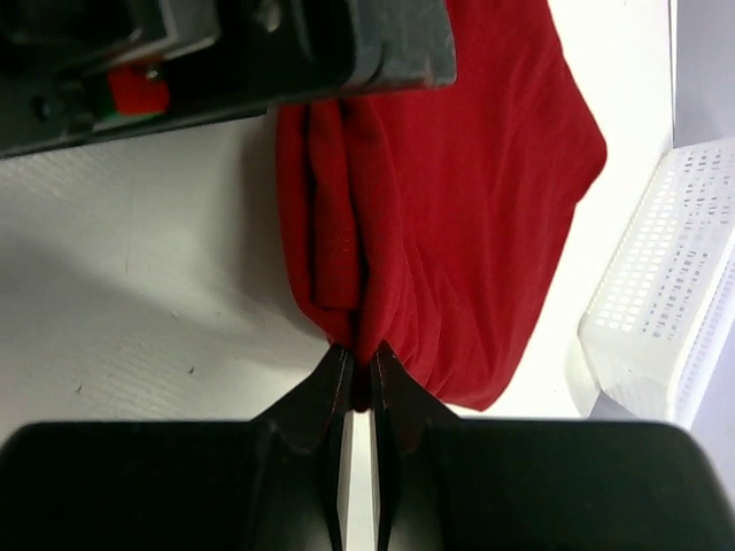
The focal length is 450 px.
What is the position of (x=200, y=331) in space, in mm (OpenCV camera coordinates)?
(-64, 23, 179)

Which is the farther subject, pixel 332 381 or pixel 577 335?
pixel 577 335

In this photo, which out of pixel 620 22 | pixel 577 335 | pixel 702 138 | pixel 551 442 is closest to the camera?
pixel 551 442

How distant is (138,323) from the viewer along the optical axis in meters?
0.161

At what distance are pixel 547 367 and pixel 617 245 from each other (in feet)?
0.553

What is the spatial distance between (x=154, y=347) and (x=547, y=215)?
0.248 meters

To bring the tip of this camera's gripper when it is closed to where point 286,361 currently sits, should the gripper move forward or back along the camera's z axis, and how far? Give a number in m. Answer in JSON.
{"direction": "forward", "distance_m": 0.065}

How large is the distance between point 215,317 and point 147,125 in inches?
4.94

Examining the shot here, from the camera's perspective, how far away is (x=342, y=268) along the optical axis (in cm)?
13.1

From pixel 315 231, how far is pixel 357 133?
0.035 meters

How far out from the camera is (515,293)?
0.274m

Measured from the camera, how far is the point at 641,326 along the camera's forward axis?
0.434m

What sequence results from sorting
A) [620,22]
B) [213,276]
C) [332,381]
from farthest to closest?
1. [620,22]
2. [213,276]
3. [332,381]

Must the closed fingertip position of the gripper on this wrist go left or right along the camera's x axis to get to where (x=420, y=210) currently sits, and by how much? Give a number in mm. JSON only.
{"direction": "right", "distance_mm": 27}

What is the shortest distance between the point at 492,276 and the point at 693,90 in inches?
19.27

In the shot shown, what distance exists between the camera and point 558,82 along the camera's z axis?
0.269 m

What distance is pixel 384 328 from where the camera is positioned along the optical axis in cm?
12.9

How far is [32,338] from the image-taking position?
0.456ft

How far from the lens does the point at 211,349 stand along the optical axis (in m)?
0.184

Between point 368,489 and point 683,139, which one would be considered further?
point 683,139

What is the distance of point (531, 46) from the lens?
24.3cm

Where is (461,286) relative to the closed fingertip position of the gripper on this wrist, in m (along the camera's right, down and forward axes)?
(0.052, -0.014, 0.093)

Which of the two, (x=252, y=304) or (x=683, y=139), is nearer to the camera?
(x=252, y=304)

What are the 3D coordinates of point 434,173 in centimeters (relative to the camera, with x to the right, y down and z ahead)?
(3.5, -4.8, 21.9)

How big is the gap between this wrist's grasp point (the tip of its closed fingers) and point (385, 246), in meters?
0.033

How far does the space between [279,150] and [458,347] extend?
0.140 m

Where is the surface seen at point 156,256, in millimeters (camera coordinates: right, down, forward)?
(-73, -6, 159)
